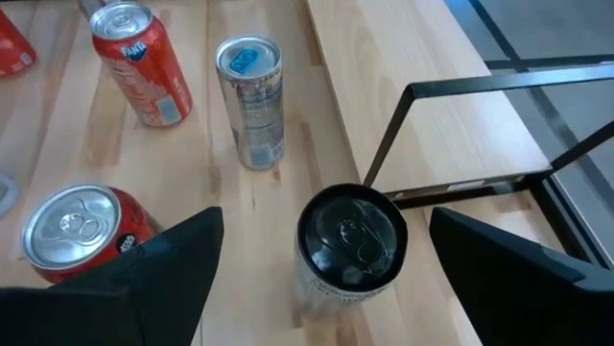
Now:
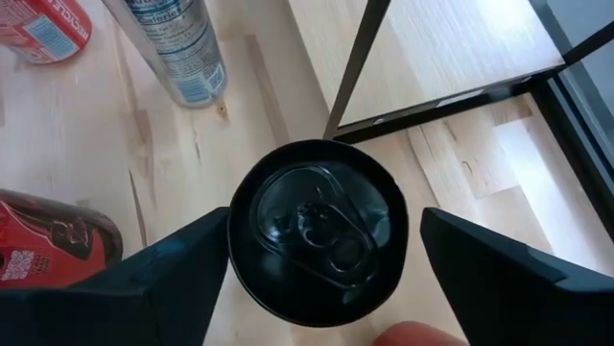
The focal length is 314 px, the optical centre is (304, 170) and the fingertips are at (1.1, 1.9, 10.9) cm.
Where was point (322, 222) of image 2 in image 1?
[354, 231]
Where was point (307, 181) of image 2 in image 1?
[348, 207]
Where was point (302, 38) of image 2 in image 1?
[345, 130]
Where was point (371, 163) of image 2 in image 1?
[388, 204]
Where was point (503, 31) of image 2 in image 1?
[501, 140]
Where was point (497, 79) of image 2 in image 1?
[495, 174]
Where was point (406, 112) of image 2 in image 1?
[421, 192]
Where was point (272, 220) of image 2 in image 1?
[324, 226]
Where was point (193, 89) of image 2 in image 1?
[260, 156]
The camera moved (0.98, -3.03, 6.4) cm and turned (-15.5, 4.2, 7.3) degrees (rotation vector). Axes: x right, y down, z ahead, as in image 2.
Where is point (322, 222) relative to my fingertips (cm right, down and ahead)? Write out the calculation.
Match in image 1: (354, 231)
Lens distortion: small
Without the rotation = (354, 231) rotated by (15.5, -4.2, -7.3) degrees = (332, 140)
Shift in y = 140 − 222 = -82 px
Pixels from centre = 140 − 170 = -30 px
Depth = (focal length × move down − pixels from centre × move ahead) ÷ shift = (314 × (-3.03) − (-30) × 6.4) ÷ (-82) = (-951.42 − (-192)) ÷ (-82) = -759.42 ÷ (-82) = 9.3 cm
Right of the camera = (x − centre x) × depth ÷ focal length = (322 − 304) × 9.3 ÷ 314 = 0.5 cm
Down from the camera = (y − centre y) × depth ÷ focal length = (222 − 170) × 9.3 ÷ 314 = 1.5 cm
Offset = (right, down, depth) − fingertips = (0.5, 1.5, 9.3) − (1.1, 1.9, 10.9) = (-0.6, -0.4, -1.6) cm
Between the fingers? yes
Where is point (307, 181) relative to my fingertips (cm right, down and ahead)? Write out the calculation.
Match in image 1: (348, 207)
Lens distortion: small
Without the rotation = (348, 207) rotated by (15.5, -4.2, -7.3) degrees = (324, 117)
Shift in y = 117 − 181 = -64 px
Pixels from centre = 117 − 170 = -53 px
Depth = (focal length × move down − pixels from centre × move ahead) ÷ shift = (314 × (-3.03) − (-53) × 6.4) ÷ (-64) = (-951.42 − (-339.2)) ÷ (-64) = -612.22 ÷ (-64) = 9.6 cm
Right of the camera = (x − centre x) × depth ÷ focal length = (307 − 304) × 9.6 ÷ 314 = 0.1 cm
Down from the camera = (y − centre y) × depth ÷ focal length = (181 − 170) × 9.6 ÷ 314 = 0.3 cm
Offset = (right, down, depth) − fingertips = (0.1, 0.3, 9.6) − (1.1, 1.9, 10.9) = (-1.0, -1.6, -1.3) cm
Between the fingers? no
